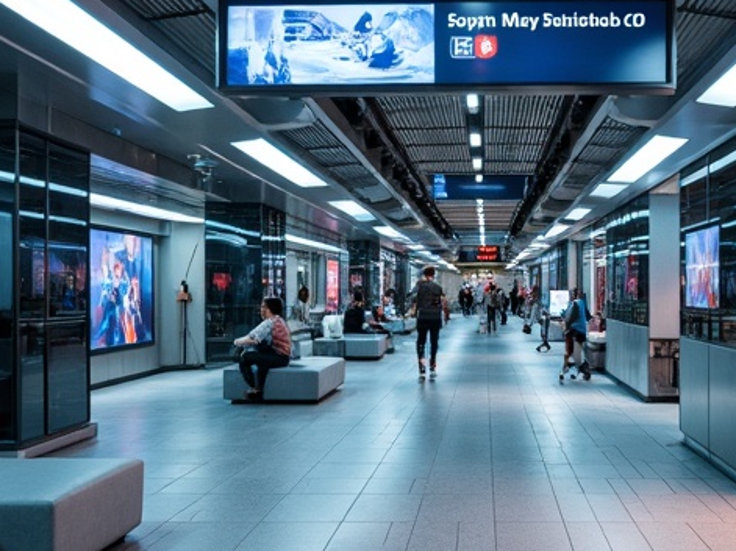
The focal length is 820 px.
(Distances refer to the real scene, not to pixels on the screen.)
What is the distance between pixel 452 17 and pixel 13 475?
137 inches

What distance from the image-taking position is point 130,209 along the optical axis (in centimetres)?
1433

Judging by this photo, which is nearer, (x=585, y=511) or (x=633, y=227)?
(x=585, y=511)

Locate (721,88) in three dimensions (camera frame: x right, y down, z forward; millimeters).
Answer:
(2472, -1309, 5327)

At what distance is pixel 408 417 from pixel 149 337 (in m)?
7.14

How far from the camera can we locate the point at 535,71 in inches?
170

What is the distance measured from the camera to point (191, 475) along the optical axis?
23.2 feet

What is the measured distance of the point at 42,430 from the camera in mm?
7856

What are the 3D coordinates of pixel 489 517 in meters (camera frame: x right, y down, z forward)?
(0.85, 1.62, 5.45)

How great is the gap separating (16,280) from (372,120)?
15.3 feet

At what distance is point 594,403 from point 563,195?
3.89 metres

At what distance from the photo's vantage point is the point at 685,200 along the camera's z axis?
8362mm

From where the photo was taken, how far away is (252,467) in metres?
7.33

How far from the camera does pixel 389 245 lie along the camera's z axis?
31007 mm

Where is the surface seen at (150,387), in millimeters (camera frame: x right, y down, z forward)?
(-3306, 1759, 13718)

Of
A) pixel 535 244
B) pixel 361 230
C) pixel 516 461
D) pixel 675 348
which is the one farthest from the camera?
pixel 535 244

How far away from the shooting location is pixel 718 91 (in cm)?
541

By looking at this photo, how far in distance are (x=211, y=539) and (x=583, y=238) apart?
16.0 m

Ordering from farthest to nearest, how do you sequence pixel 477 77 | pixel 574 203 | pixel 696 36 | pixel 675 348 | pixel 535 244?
pixel 535 244 > pixel 574 203 > pixel 675 348 > pixel 696 36 > pixel 477 77

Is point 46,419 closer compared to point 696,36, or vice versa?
point 696,36

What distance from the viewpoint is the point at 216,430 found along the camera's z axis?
31.0 ft

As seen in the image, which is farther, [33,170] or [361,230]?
[361,230]

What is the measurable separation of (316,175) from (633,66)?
298 inches
